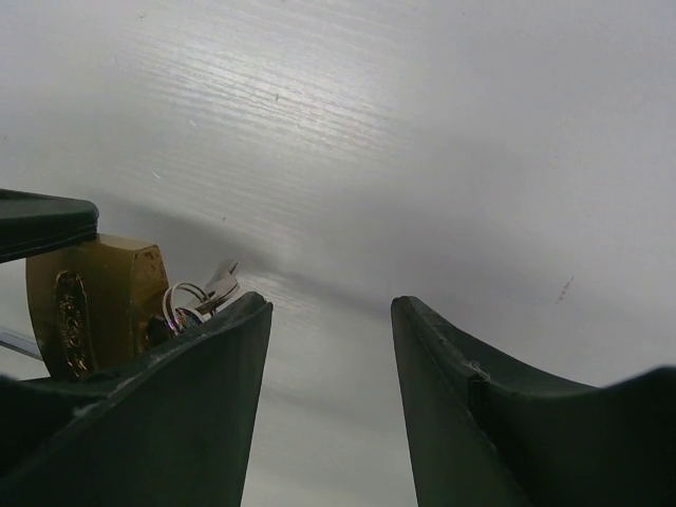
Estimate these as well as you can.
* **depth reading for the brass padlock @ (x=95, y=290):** 118 mm
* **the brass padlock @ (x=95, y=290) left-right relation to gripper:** Left
